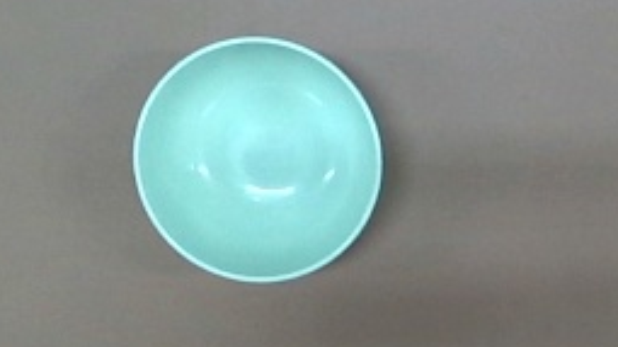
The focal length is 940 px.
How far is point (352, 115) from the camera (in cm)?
53.7
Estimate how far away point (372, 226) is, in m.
0.568
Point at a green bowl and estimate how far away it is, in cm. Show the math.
Pixel: (258, 137)
Edge pixels: (134, 158), (379, 158)
Size in pixels = 379 - 134 = 245 px
Real size ≈ 13.4 cm
Depth = focal length × real size / size in pixels = 940 × 13.4 / 245 = 51.4 cm
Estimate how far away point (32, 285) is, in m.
0.576
